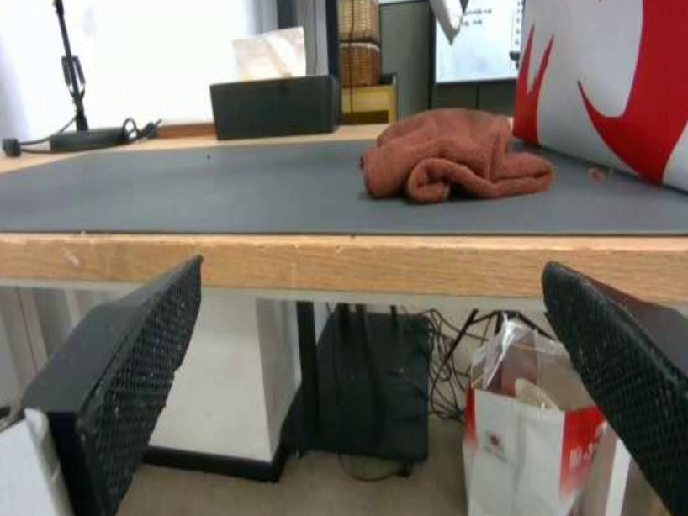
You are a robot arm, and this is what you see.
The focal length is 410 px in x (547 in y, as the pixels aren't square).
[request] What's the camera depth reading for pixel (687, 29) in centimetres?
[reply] 29.3 cm
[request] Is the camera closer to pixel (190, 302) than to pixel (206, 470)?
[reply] yep
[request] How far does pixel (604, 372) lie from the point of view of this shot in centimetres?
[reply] 10.5 cm
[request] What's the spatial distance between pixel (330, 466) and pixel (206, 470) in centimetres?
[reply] 38.0 cm
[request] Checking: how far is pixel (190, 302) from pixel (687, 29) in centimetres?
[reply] 36.1 cm
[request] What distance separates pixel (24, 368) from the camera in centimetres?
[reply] 106.7 cm
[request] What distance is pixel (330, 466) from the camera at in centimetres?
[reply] 121.6 cm
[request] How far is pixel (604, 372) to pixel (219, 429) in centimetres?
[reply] 123.4 cm
